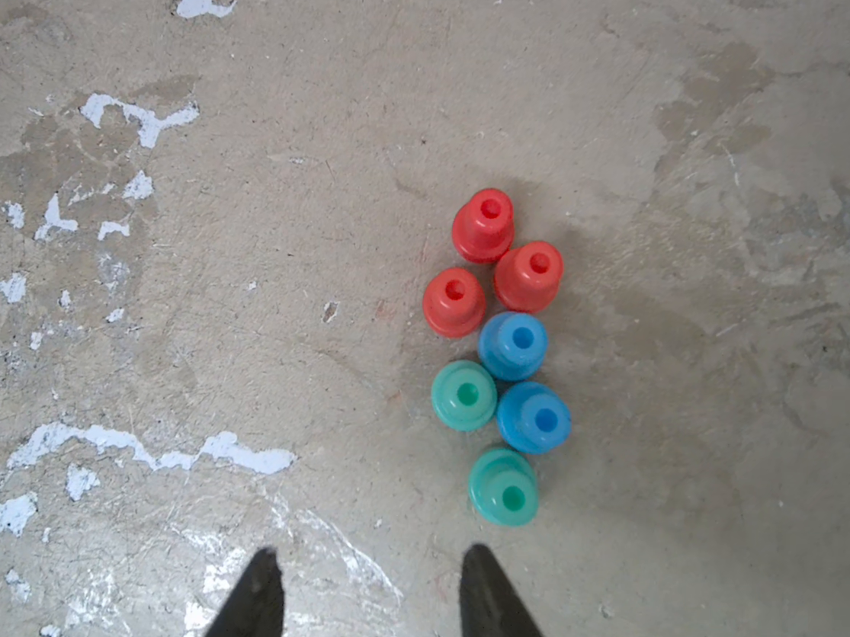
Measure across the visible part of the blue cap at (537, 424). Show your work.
True size ≈ 2.5 cm
Edges: (505, 392), (558, 445)
Apparent size = √((558 - 505)² + (445 - 392)²) = 75 px
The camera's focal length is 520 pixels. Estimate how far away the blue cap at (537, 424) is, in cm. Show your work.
Distance from the camera = focal length × true size / apparent size = 520 × 2.5 / 75 = 17.3 cm
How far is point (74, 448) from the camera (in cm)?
22.8
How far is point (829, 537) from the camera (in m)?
0.195
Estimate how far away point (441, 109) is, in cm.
24.4
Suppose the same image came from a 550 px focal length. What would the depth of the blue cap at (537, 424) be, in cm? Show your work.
Distance from the camera = focal length × true size / apparent size = 550 × 2.5 / 75 = 18.3 cm
